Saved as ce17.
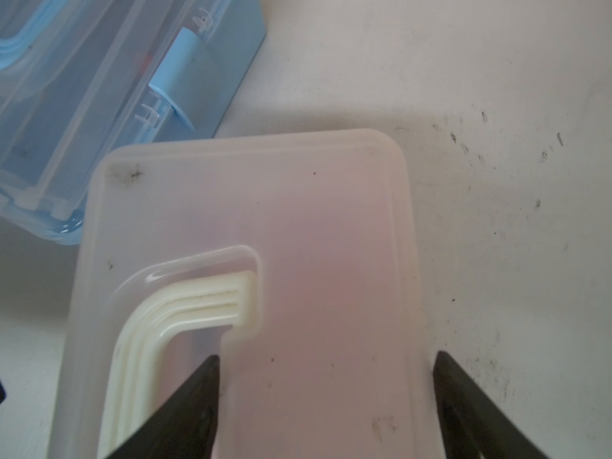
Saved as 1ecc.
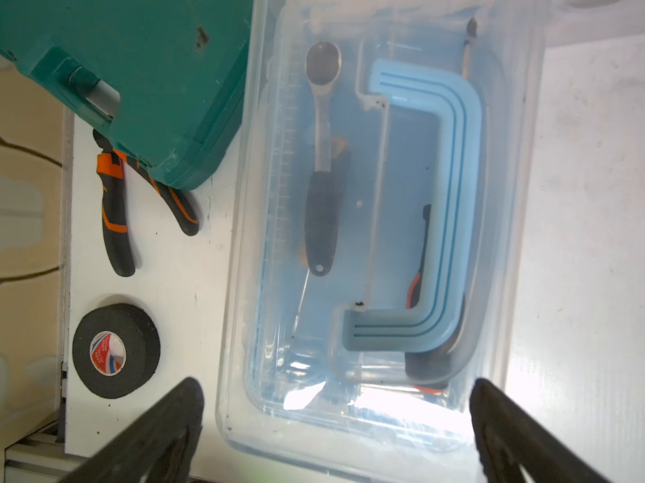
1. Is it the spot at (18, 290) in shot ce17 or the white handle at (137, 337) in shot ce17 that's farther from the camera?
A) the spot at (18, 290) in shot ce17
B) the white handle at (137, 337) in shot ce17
A
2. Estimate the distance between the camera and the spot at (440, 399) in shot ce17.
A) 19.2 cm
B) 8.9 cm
B
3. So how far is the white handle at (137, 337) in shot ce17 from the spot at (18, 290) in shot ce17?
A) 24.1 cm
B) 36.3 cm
A
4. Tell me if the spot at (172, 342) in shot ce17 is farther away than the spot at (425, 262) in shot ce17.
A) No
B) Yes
A
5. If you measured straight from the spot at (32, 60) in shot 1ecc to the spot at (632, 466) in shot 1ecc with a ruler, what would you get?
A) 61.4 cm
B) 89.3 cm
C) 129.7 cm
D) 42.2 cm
A
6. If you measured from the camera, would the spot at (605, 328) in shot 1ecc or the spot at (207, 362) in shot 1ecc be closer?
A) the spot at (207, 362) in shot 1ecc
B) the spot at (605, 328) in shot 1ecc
B
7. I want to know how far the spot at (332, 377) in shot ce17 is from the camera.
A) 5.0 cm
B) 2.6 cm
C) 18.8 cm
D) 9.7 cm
D
